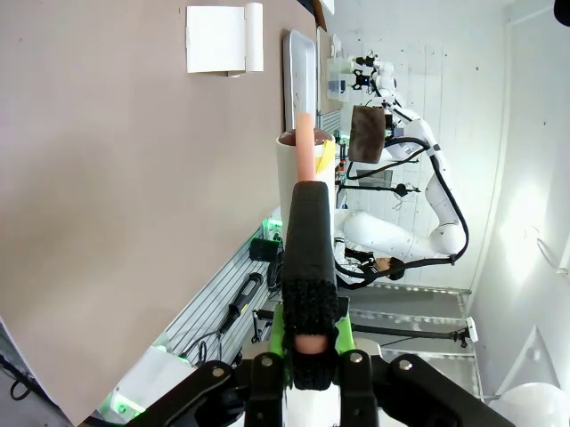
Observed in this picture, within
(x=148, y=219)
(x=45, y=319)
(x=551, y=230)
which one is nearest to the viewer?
(x=45, y=319)

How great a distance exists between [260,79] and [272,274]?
31.78 inches

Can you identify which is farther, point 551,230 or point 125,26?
point 551,230

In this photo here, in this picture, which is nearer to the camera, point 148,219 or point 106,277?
point 106,277

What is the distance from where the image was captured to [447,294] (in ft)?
13.32

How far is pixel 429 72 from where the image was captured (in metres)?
3.18

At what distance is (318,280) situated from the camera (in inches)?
4.29

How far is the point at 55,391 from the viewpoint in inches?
9.05

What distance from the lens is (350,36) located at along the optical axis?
130.94 inches

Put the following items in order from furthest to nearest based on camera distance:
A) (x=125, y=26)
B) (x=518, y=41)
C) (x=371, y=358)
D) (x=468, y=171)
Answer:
(x=468, y=171) → (x=518, y=41) → (x=125, y=26) → (x=371, y=358)

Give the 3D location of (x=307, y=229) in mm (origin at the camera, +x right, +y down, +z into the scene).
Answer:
(9, 5, 135)

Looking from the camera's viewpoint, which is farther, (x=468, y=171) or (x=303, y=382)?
(x=468, y=171)

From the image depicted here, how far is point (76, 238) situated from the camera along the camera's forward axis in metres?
0.27

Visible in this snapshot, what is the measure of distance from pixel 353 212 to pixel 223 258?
0.68 m

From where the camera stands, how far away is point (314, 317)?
0.11 meters

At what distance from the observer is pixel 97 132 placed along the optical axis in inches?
11.02

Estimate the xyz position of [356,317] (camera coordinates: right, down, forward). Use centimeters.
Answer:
(87.5, 123.4, 382.7)

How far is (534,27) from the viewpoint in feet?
6.56

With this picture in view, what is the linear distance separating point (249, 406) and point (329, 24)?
4064mm

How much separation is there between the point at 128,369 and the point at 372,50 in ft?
12.62

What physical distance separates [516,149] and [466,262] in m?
1.68

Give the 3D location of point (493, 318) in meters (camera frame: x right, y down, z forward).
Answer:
(2.296, 1.118, 2.939)

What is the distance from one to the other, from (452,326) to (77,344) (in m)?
4.14
